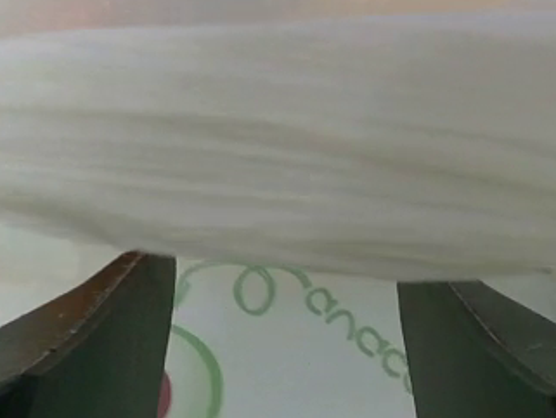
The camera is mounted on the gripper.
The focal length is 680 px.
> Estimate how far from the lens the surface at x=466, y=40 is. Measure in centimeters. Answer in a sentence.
Seen from the camera, the surface at x=466, y=40 lies at a depth of 27.1 cm.
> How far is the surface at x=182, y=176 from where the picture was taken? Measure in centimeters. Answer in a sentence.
The distance from the camera to the surface at x=182, y=176 is 25.8 cm.
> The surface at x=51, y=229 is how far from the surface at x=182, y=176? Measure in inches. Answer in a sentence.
The segment joining the surface at x=182, y=176 and the surface at x=51, y=229 has a length of 2.1 in.
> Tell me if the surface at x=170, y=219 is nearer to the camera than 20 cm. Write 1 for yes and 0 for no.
0
